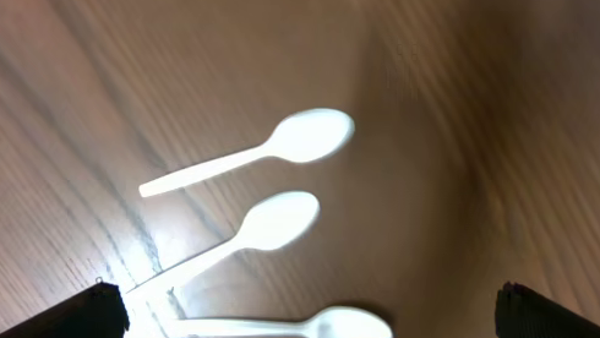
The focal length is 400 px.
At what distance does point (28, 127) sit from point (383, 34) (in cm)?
27.8

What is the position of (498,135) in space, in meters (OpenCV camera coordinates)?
(0.158, -0.027, 0.313)

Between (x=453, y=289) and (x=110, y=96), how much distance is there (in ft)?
1.006

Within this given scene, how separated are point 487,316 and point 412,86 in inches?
7.71

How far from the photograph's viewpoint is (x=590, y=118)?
315 millimetres

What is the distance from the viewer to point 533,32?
31.0 cm

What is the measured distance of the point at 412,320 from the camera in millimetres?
318

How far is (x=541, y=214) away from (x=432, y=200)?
0.300 ft

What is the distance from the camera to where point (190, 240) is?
30.8 centimetres

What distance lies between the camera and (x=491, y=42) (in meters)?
0.309

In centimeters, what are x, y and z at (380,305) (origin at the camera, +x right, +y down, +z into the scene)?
(6.4, 10.9, 31.6)

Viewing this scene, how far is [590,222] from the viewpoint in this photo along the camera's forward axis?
12.57 inches

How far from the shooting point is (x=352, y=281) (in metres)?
0.314

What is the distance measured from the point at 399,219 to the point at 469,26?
0.530 feet

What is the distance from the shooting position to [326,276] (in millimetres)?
313

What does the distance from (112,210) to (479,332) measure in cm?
30.7

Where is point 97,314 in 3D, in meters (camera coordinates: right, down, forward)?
(-0.045, 0.032, 0.088)

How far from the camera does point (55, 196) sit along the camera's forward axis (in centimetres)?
30.2
